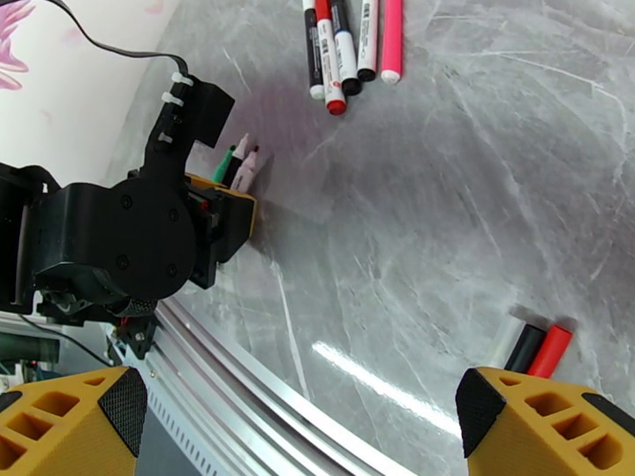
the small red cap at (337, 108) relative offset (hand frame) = 29 mm to the right, 21 mm up and 246 mm forward
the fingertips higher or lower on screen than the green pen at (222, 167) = lower
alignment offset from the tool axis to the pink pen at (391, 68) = 69 mm to the right and 58 mm up
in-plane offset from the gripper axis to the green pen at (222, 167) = 81 mm to the left and 51 mm down
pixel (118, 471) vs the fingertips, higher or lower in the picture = lower
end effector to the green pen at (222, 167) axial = 298 mm
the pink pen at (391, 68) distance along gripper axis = 233 mm
